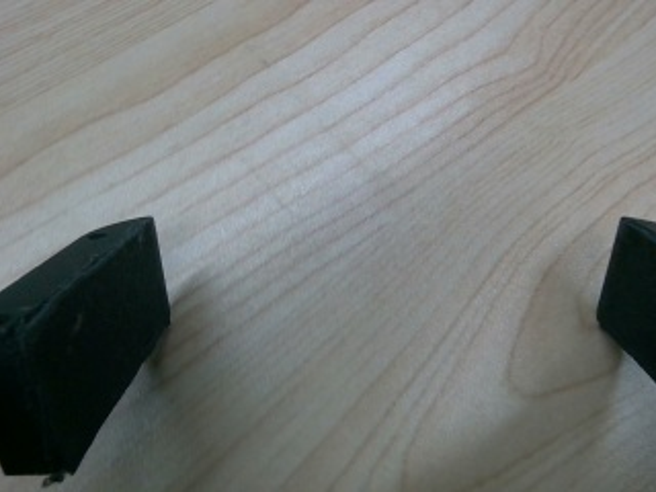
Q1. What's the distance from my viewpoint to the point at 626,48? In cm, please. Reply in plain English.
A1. The distance from the camera to the point at 626,48 is 12.1 cm.

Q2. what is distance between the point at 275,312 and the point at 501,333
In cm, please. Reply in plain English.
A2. The segment joining the point at 275,312 and the point at 501,333 has a length of 4.8 cm.

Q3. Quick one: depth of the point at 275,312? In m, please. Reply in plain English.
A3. In this image, the depth of the point at 275,312 is roughly 0.095 m.

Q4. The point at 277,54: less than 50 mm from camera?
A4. no

